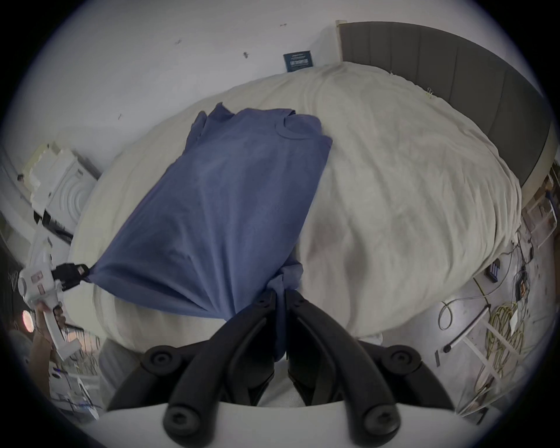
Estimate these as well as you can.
the depth at pixel (285, 78)?
Answer: 55.2 cm.
Need the camera-distance difference: pixel (347, 150) minus pixel (394, 313).
Answer: 10.8 cm.
how far away is pixel (411, 169) from the camera in this shot
Answer: 19.9 cm.
What's the camera depth reading for pixel (401, 280)?
Answer: 14.5 cm.
From where this photo was taken, how far away is pixel (317, 111)?
Answer: 31.7 cm.
